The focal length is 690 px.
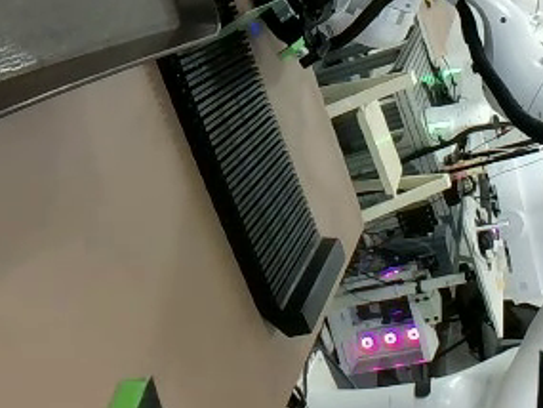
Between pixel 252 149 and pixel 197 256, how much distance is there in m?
0.17

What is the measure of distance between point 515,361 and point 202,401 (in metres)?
0.54

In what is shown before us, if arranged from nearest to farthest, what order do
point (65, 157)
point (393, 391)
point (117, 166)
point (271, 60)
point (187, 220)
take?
point (65, 157) → point (117, 166) → point (187, 220) → point (271, 60) → point (393, 391)

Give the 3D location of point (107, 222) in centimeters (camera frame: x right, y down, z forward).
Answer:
(-13.1, 1.5, 54.0)

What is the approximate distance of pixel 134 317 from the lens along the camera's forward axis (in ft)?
1.78

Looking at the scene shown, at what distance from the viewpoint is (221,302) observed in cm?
67.2

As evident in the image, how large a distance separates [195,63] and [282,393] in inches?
14.38

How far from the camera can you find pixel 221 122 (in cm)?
71.1

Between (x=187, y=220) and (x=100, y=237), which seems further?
(x=187, y=220)

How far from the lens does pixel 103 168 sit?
551mm

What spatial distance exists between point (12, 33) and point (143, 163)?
199 millimetres

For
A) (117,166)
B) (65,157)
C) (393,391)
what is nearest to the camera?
(65,157)

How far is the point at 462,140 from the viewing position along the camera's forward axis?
2.55m

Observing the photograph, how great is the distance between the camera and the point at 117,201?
0.56m

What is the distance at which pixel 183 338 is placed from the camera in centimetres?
59.9

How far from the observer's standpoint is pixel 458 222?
8.491 ft

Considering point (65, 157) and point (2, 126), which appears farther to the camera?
point (65, 157)

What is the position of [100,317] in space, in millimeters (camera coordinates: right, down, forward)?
(-129, 85, 504)

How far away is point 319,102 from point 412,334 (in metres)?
2.12

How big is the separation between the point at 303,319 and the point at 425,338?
2464mm

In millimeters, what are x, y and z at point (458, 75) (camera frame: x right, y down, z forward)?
(849, -588, 3041)

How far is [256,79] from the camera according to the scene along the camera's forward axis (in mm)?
815
